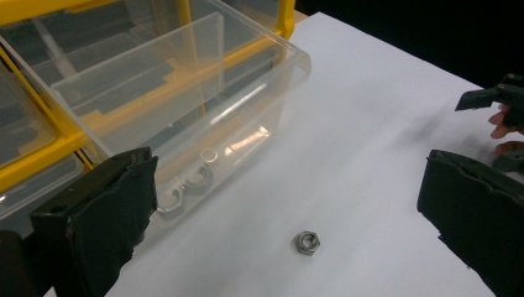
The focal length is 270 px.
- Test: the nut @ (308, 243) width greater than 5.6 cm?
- no
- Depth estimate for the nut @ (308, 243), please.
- 276 mm
